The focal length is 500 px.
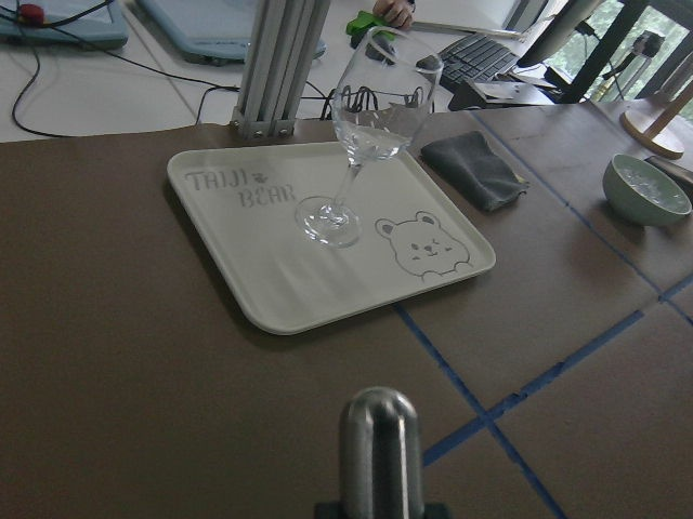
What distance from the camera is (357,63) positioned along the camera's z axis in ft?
1.303

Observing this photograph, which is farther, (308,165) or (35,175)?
(308,165)

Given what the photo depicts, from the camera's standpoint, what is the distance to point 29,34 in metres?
0.678

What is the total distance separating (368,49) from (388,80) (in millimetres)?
29

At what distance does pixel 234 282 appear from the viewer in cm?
41.3

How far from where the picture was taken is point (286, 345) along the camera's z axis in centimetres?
40.3

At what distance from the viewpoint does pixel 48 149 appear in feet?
1.462

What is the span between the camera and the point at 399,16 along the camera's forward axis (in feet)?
3.937

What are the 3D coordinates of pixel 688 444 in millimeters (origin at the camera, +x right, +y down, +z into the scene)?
(337, 181, 495)

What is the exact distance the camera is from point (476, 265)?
552mm

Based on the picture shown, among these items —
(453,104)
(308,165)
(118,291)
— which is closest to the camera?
(118,291)

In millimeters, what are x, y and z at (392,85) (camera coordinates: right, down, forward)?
(35, -137, 391)

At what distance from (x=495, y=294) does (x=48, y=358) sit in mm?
412

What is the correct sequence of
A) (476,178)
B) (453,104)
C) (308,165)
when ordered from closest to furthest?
(308,165) < (476,178) < (453,104)

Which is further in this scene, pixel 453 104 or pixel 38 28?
pixel 453 104

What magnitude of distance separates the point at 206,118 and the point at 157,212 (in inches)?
12.01

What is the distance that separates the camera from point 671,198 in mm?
779

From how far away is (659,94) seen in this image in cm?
126.4

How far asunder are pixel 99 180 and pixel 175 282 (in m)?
0.128

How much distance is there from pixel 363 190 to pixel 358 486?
1.475ft

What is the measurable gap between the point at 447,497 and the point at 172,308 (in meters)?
0.250

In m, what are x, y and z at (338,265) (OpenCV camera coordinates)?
(-0.008, 0.003, 0.476)

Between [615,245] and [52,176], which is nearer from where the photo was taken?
[52,176]
